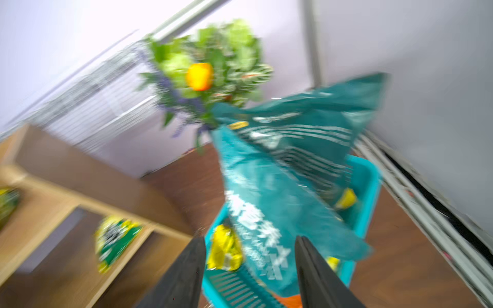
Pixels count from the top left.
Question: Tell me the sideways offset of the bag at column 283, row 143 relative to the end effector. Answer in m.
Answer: It's 0.042m to the right.

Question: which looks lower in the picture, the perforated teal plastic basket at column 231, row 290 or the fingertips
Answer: The perforated teal plastic basket at column 231, row 290 is lower in the picture.

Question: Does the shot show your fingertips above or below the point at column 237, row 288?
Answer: In the shot, the fingertips are above the point at column 237, row 288.

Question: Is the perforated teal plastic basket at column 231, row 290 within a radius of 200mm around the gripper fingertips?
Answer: no

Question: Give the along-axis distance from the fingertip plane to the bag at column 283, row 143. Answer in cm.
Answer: The bag at column 283, row 143 is 14.6cm ahead.

